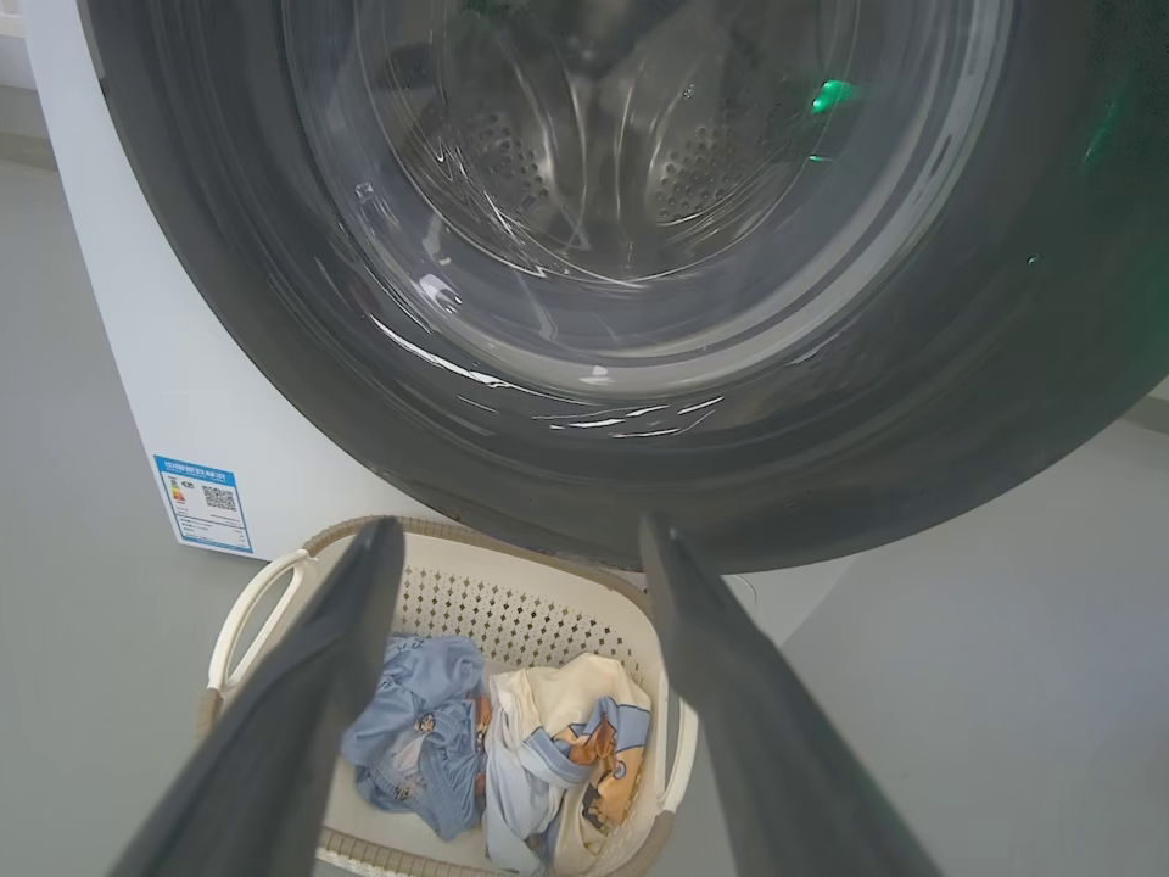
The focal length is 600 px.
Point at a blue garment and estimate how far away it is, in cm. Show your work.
Pixel: (412, 747)
Opposite edges: (411, 811), (414, 638)
Apparent size = sqrt((414 - 411)**2 + (811 - 638)**2) = 173 px
Physical size ~ 12.7 cm
Distance from the camera = focal length * physical size / apparent size = 600 * 12.7 / 173 = 44.0 cm
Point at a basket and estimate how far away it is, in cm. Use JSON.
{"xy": [547, 610], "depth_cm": 48.6}
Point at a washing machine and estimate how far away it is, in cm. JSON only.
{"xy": [564, 266], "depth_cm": 37.7}
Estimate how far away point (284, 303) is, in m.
0.335
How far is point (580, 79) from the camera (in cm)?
32.6
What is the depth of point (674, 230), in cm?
35.7
